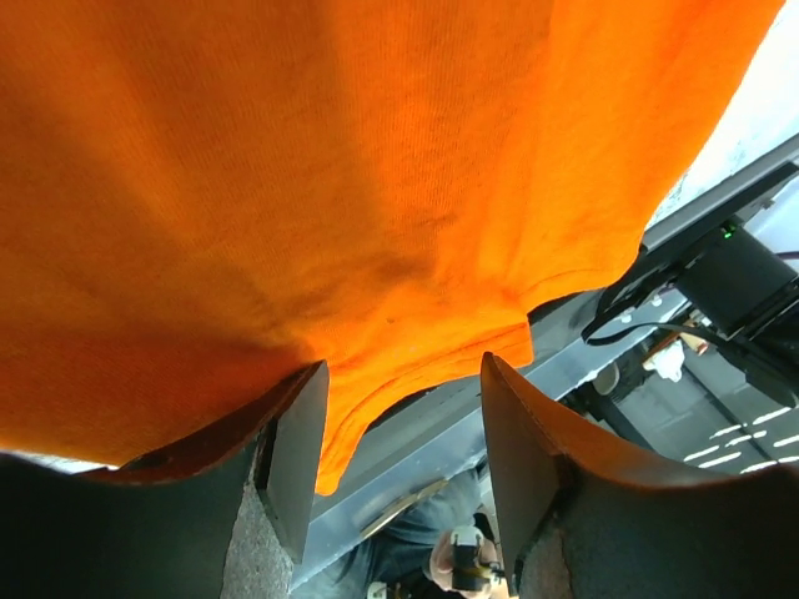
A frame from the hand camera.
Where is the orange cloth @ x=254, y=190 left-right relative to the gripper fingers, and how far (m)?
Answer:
Left by 0.025 m
